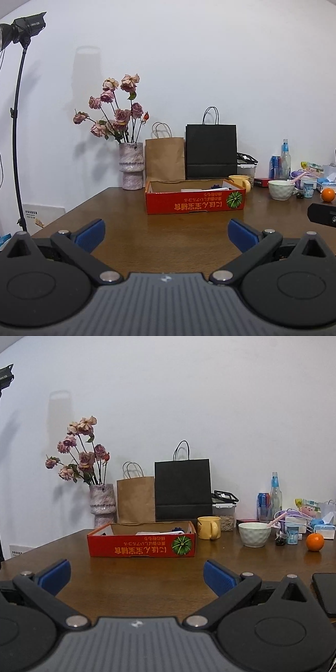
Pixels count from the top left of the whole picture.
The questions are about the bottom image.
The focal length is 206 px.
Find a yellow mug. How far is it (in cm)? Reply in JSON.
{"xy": [209, 531], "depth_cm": 74.6}
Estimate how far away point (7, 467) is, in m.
1.337
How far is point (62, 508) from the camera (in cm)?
122.1
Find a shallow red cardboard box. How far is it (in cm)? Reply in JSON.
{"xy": [141, 547], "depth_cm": 59.7}
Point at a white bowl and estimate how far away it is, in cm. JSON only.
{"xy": [254, 534], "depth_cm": 57.4}
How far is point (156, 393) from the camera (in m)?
0.974
